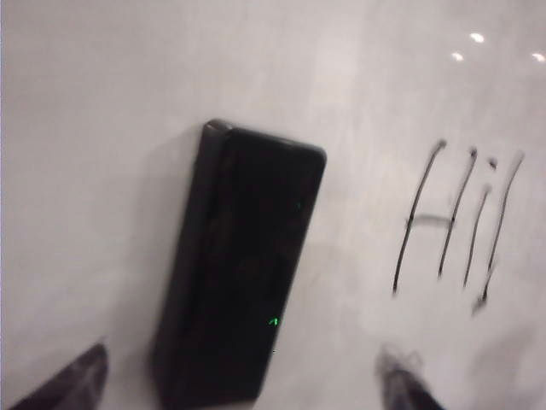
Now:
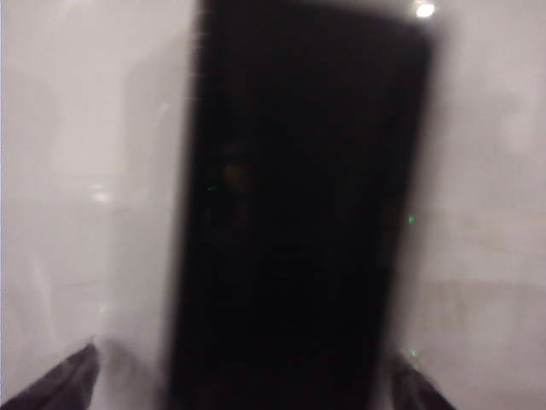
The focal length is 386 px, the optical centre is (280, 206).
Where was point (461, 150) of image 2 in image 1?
[325, 206]
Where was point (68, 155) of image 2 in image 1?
[118, 218]
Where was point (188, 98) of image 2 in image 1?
[190, 183]
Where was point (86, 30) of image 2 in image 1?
[136, 147]
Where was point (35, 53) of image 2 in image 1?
[102, 160]
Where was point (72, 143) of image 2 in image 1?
[121, 211]
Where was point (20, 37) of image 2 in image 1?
[93, 150]
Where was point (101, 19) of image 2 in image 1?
[146, 141]
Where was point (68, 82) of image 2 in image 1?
[122, 176]
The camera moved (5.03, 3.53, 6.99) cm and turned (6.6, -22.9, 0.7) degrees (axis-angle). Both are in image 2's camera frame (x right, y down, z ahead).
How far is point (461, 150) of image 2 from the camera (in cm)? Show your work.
Same point in image 1: (325, 206)
Lens distortion: small
With the camera's turn undone = (325, 206) rotated by (-6.6, 22.9, -0.7) degrees = (500, 253)
Disparity in y = 253 - 150 = 103 px
Pixels from centre = 253 - 206 = 47 px
Depth = (focal length * move down - pixels from centre * move ahead) / disparity = (386 * 3.53 - 47 * 6.99) / 103 = (1362.58 - 328.53) / 103 = 1034.05 / 103 = 10.0 cm
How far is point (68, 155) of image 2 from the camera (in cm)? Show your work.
Same point in image 1: (118, 218)
Lens distortion: small
With the camera's turn undone = (118, 218) rotated by (-6.6, 22.9, -0.7) degrees = (281, 262)
Disparity in x = 281 - 68 = 213 px
Pixels from centre = 281 - 280 = 1 px
Depth = (focal length * move right - pixels from centre * move ahead) / disparity = (386 * 5.03 - 1 * 6.99) / 213 = (1941.58 - 6.99) / 213 = 1934.59 / 213 = 9.1 cm
